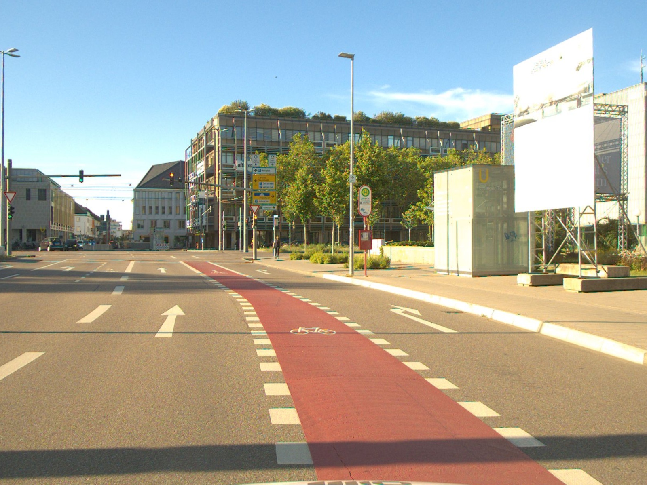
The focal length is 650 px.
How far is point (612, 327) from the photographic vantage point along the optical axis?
34.9 ft

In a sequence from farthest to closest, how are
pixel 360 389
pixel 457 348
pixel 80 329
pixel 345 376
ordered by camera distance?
1. pixel 80 329
2. pixel 457 348
3. pixel 345 376
4. pixel 360 389

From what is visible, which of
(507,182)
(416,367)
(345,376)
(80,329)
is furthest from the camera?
(507,182)

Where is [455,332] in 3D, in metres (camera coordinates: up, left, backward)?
(-1.46, -2.25, -11.11)

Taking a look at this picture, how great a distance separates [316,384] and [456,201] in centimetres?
2052

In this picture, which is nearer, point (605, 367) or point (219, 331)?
point (605, 367)

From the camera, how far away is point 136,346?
30.1ft

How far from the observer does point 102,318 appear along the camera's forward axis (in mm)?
12285

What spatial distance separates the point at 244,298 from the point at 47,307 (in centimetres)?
480

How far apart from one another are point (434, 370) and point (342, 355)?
1455 millimetres

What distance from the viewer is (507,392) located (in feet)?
21.9

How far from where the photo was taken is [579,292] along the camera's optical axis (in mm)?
17771

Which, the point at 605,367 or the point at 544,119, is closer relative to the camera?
the point at 605,367

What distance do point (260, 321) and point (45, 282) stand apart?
12247 millimetres

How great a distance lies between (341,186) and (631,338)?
3163 cm

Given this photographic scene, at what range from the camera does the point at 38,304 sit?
1443cm

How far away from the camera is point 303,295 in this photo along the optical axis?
1829 cm

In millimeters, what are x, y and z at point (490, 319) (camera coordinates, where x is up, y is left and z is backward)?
(-1469, -3320, -12998)

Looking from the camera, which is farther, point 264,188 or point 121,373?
point 264,188

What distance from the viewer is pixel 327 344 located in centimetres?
967

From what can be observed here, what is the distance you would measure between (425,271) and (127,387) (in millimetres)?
23362

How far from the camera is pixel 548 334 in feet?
36.3

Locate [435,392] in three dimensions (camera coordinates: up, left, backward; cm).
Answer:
(-146, -115, -671)
